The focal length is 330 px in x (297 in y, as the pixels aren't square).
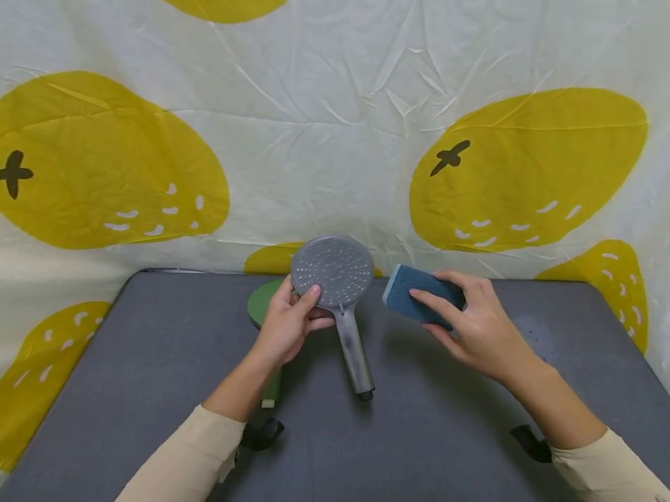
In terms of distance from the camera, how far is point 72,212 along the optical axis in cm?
51.6

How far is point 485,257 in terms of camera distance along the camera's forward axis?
633 mm

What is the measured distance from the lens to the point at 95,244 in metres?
0.587

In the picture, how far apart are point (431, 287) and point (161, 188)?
0.470 metres

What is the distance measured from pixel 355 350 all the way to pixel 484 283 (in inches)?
7.80

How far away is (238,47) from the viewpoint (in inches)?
13.95

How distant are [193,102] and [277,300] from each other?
1.002 feet

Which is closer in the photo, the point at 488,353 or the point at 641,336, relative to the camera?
the point at 488,353

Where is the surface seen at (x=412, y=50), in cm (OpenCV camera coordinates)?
(8.2, -23.5, 34.3)

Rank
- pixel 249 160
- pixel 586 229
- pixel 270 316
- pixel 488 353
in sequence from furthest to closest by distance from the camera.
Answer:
pixel 586 229 > pixel 249 160 > pixel 270 316 > pixel 488 353

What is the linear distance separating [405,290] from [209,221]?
1.275ft

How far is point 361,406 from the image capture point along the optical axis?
1.707ft

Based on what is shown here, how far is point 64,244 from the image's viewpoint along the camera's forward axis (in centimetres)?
53.4

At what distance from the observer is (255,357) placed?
39.7 centimetres

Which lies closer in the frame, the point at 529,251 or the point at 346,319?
the point at 346,319

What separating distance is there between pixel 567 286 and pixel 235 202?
0.725 metres

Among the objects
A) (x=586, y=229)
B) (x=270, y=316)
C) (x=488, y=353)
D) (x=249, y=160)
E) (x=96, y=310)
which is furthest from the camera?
(x=96, y=310)

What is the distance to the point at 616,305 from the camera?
24.86 inches

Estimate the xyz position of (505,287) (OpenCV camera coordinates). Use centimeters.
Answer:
(37.6, 9.0, 71.5)

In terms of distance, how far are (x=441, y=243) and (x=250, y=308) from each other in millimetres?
378

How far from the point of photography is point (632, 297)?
58.1cm

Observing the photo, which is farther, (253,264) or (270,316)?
(253,264)

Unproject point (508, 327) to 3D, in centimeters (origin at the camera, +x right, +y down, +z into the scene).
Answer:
(19.8, 9.7, 37.1)
